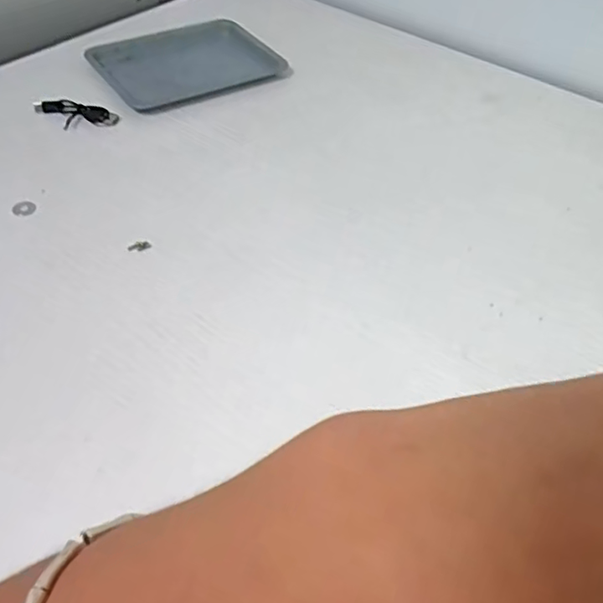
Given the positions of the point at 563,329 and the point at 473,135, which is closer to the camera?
the point at 563,329

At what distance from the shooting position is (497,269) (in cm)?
41.4

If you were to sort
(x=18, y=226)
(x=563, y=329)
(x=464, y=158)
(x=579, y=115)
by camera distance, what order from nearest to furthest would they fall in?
1. (x=563, y=329)
2. (x=18, y=226)
3. (x=464, y=158)
4. (x=579, y=115)

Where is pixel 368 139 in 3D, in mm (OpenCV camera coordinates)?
(60, -144, 517)

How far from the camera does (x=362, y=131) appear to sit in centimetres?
52.5

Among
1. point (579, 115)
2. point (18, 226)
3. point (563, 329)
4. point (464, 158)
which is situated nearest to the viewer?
point (563, 329)

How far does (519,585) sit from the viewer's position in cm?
8.6

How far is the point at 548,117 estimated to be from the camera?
1.859 feet

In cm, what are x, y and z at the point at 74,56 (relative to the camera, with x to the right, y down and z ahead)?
(-22.0, -23.8, 56.6)

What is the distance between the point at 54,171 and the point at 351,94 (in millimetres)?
286

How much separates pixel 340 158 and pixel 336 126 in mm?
51

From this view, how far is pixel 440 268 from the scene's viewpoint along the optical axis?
41.5cm

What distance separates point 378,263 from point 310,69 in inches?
10.90

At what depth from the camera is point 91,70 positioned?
55.2cm

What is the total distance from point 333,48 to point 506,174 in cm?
25.5

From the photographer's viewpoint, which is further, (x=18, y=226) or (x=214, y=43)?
(x=214, y=43)

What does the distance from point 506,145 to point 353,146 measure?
14.1 cm

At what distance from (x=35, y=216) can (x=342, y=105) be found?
29.2cm

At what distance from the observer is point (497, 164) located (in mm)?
502

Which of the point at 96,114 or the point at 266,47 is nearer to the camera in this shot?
the point at 96,114

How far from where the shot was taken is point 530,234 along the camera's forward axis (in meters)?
0.44

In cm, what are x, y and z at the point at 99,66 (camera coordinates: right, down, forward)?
(-19.4, -22.6, 56.1)

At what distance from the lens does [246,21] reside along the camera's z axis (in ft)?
2.15
